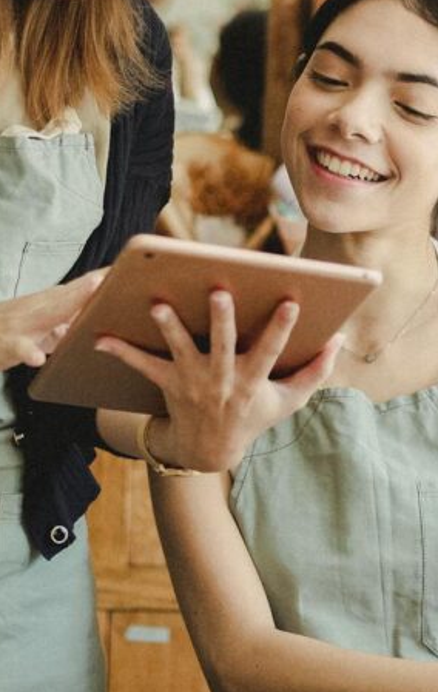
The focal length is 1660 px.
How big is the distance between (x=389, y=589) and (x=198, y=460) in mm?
268

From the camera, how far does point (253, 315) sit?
130 cm

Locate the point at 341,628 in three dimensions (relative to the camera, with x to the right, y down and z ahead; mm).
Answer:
(117, 267, 1603)

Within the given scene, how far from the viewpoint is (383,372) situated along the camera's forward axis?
67.5 inches

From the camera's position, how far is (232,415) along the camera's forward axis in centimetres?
142

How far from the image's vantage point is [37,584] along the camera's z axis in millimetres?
1674

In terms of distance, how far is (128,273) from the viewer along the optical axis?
1.17m

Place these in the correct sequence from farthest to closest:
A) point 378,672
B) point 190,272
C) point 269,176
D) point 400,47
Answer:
point 269,176, point 400,47, point 378,672, point 190,272

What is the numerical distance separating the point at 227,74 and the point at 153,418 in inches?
66.3

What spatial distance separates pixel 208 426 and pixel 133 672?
1530mm

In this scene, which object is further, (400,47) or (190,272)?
(400,47)

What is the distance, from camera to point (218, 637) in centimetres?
155

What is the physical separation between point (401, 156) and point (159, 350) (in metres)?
0.45

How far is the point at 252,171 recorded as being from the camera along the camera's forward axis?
3.09m

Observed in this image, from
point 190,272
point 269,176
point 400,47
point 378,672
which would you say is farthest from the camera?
point 269,176

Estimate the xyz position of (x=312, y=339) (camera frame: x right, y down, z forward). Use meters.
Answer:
(0.08, -0.01, 1.37)

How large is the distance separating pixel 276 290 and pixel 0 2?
54cm

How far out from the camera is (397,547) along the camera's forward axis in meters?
1.62

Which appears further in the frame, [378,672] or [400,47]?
[400,47]

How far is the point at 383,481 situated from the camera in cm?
163

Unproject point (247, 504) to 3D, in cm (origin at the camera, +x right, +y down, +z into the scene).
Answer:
(3, 16, 165)

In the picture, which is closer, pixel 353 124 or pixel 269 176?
pixel 353 124

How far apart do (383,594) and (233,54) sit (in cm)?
170
